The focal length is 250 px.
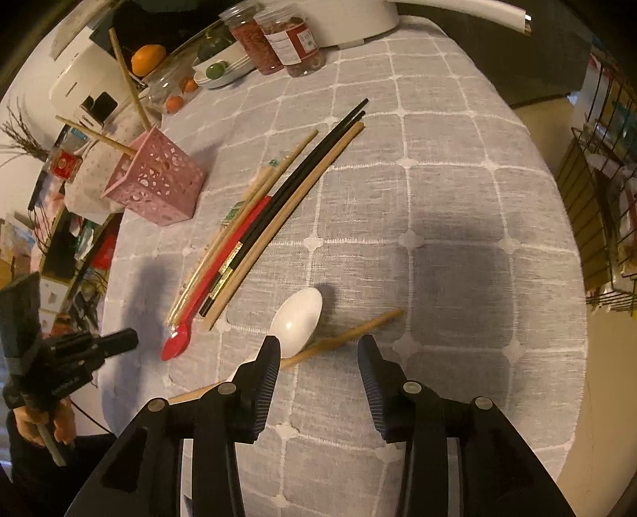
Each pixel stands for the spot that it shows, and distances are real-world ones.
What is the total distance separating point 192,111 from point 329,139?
0.350m

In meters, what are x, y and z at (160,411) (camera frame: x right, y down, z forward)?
(-0.053, 0.044, 0.060)

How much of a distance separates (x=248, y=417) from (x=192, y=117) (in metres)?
0.477

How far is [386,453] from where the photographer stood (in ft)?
0.400

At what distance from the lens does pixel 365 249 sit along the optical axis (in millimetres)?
166

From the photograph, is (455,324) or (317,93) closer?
(455,324)

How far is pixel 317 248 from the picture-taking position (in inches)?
7.06

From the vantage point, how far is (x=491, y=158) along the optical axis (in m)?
0.146

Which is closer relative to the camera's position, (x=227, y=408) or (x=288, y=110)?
(x=227, y=408)

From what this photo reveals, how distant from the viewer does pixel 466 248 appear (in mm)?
141

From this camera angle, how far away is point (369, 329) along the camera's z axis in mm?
150

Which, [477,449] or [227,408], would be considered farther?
[227,408]

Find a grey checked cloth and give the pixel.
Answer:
[438, 198]

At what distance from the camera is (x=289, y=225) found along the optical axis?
194 millimetres

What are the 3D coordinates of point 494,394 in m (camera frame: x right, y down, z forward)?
(0.105, 0.070, 0.109)

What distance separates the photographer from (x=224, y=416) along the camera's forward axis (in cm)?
6.2

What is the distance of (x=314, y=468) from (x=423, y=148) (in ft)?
0.846

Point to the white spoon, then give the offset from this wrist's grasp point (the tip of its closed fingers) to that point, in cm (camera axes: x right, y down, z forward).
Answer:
(299,322), offset (-1.4, -1.1, 1.3)

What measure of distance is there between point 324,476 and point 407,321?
0.400ft
